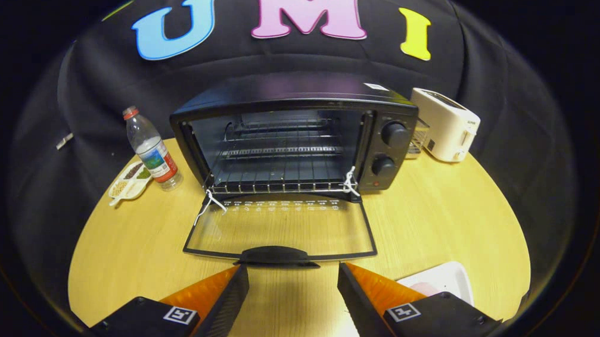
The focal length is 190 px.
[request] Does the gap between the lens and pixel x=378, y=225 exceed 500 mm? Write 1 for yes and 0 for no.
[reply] 0
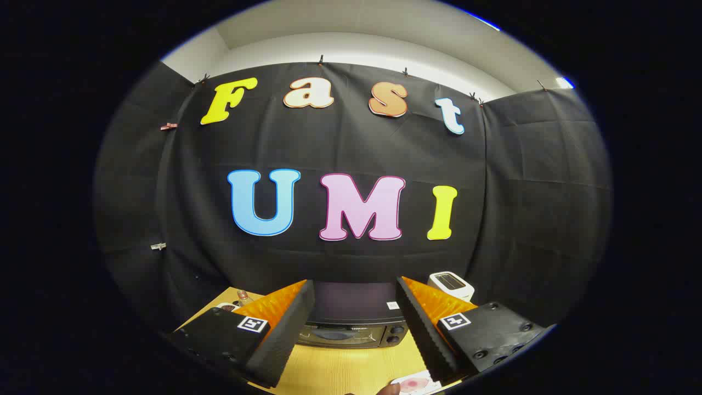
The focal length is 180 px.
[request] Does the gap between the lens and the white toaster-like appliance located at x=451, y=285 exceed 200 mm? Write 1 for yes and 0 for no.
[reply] 1
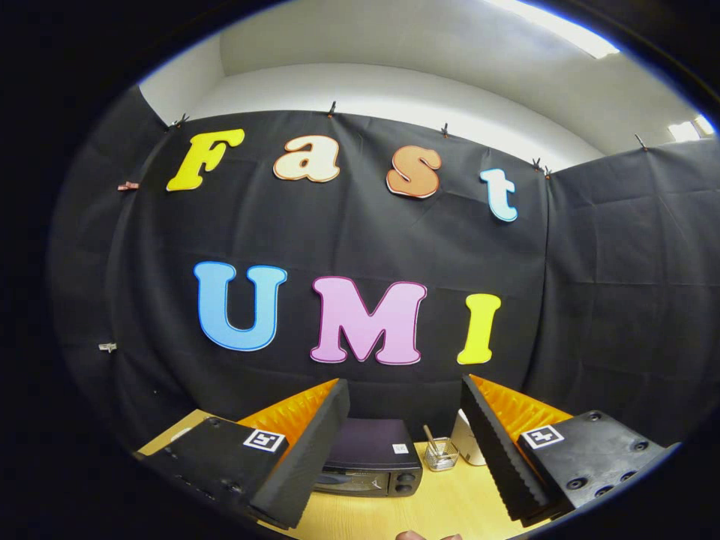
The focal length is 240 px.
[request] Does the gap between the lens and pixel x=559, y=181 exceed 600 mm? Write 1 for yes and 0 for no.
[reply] 1
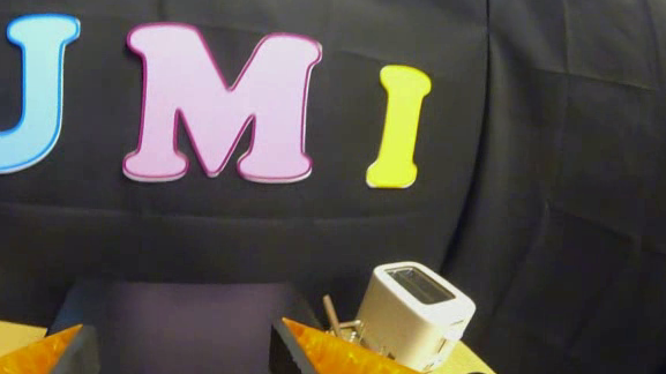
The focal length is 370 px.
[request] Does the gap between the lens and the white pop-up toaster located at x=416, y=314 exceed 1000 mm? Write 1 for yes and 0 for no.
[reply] 0
